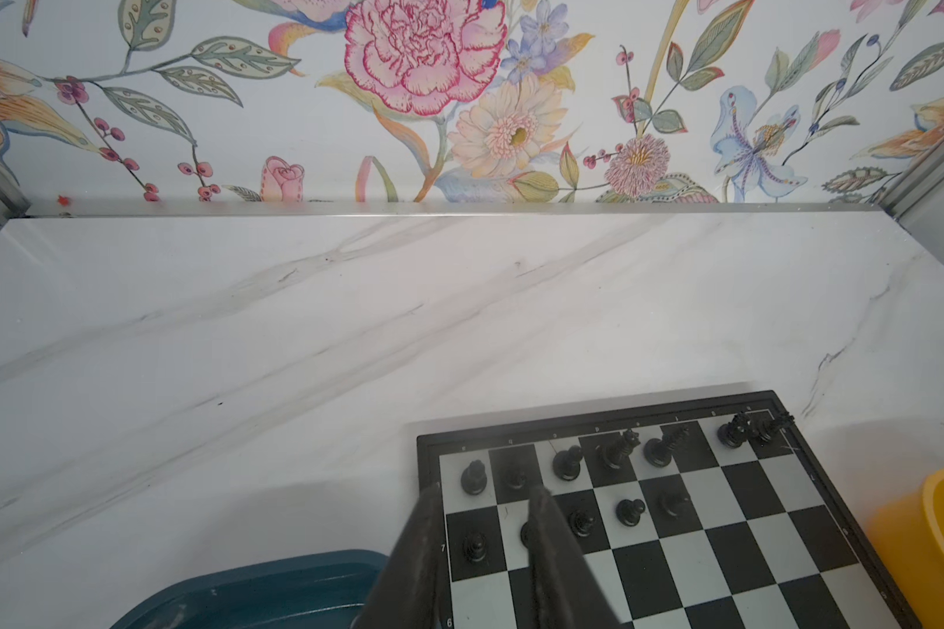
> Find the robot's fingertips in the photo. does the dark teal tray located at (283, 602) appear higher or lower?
Lower
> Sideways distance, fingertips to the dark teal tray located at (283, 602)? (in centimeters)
11.6 cm to the left
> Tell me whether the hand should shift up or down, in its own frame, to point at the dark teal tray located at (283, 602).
Down
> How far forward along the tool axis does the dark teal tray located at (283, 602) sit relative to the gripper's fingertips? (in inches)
About 2.7 in
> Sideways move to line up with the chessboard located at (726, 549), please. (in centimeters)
16.7 cm to the right
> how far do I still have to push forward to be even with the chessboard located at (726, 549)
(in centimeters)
About 10.3 cm
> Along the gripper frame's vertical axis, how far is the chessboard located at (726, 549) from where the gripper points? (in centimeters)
18.3 cm down
